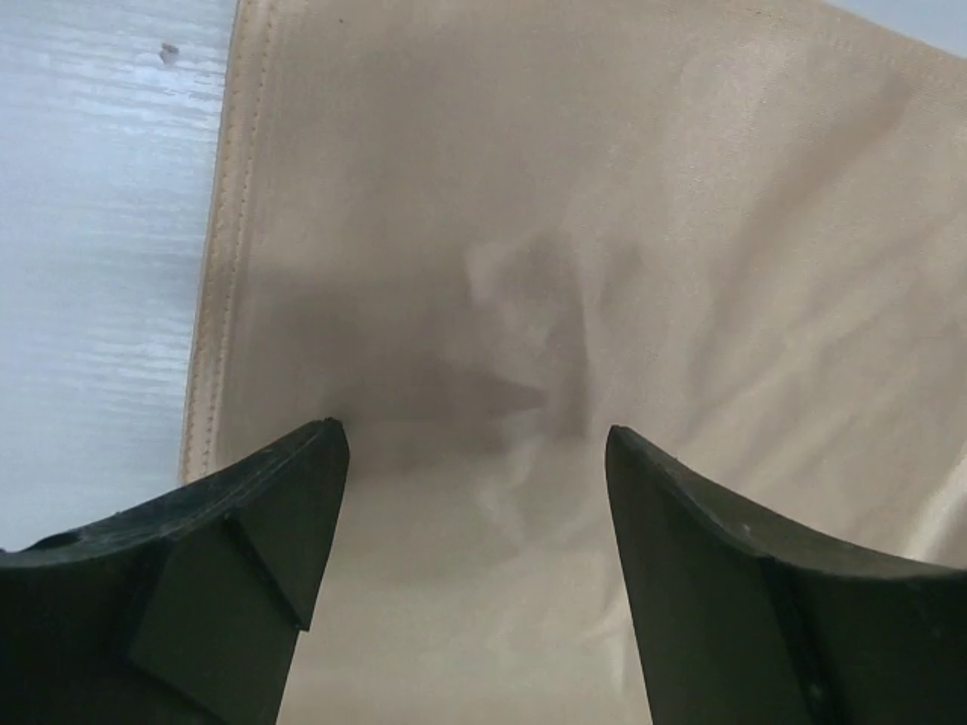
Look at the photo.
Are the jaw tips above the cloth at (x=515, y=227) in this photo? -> No.
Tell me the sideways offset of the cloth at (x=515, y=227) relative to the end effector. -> Right 10 mm.
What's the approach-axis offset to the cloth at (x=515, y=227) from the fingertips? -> 34 mm.
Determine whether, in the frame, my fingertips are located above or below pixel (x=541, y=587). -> Above.
